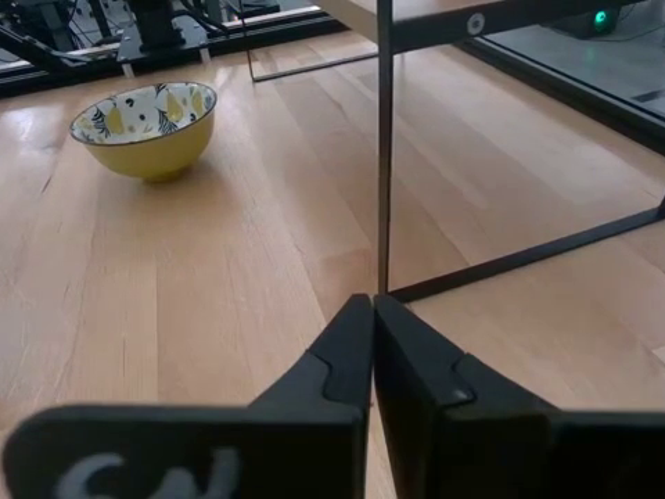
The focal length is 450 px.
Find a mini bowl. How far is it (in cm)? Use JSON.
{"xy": [165, 106], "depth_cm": 42.0}
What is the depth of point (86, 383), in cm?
23.2
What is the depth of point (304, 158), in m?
0.389
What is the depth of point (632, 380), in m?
0.202
